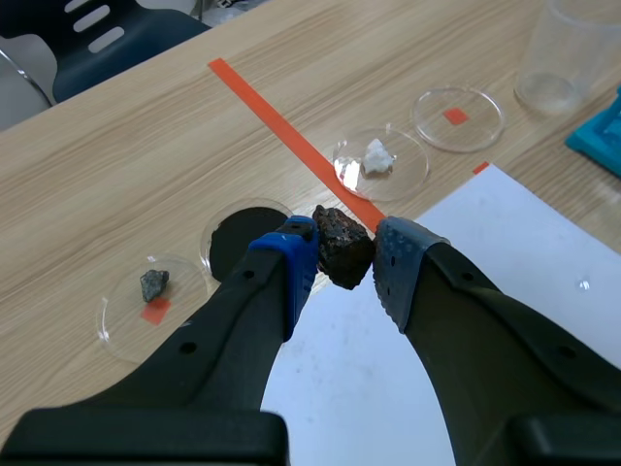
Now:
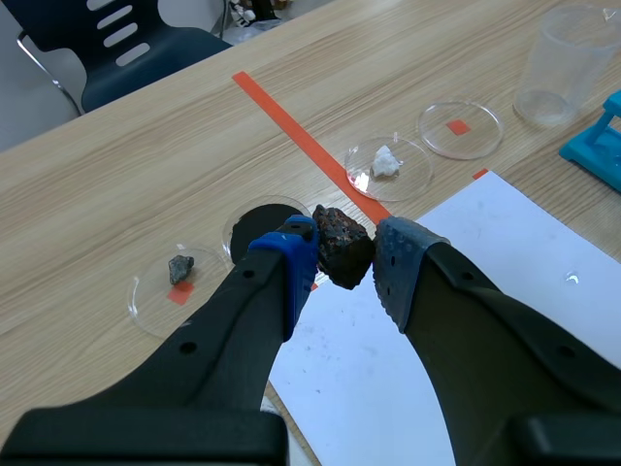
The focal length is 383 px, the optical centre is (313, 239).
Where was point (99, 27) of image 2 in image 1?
[67, 10]
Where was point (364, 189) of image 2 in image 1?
[354, 188]
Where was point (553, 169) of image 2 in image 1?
[559, 161]
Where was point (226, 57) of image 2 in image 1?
[203, 42]
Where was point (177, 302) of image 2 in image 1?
[151, 321]
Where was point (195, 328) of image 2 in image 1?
on the gripper
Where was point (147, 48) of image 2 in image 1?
[122, 32]
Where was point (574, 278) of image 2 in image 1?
[585, 283]
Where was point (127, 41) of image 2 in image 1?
[99, 25]
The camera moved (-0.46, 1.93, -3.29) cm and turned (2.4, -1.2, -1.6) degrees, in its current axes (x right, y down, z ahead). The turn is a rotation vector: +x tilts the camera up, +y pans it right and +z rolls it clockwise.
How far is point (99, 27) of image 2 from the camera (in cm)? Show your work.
Match in image 1: (67, 10)
Lens distortion: small
Corrected for the turn = (67, 10) rotated by (-2.4, 1.2, 1.6) degrees = (90, 28)
Parallax in x = 90 - 99 = -9 px, too small to triangulate
Estimated depth ≈ 100.4 cm
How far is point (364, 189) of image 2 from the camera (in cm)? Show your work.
Match in image 1: (354, 188)
Lens distortion: small
Corrected for the turn = (354, 188) rotated by (-2.4, 1.2, 1.6) degrees = (363, 205)
Parallax in y = 205 - 189 = 16 px
Pixels from centre = 205 - 239 = -34 px
Depth = (focal length × move down - pixels from centre × move ahead) / parallax = (383 × 1.93 - (-34) × (-3.29)) / 16 = (739.19 - 111.86) / 16 = 627.33 / 16 = 39.2 cm
